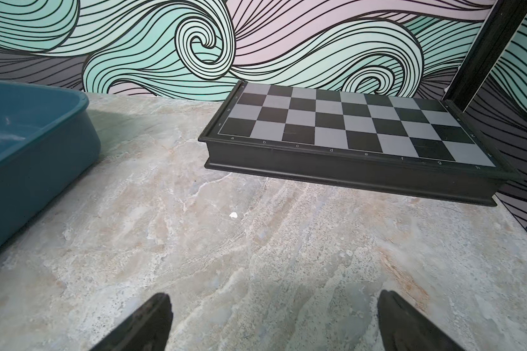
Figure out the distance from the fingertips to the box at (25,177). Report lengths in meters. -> 0.246 meters.
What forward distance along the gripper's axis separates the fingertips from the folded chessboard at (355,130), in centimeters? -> 21.5 centimeters.
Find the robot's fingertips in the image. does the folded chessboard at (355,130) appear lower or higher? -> Higher.
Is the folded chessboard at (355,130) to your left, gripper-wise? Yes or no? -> No.
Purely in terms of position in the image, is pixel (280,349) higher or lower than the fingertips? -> Lower.
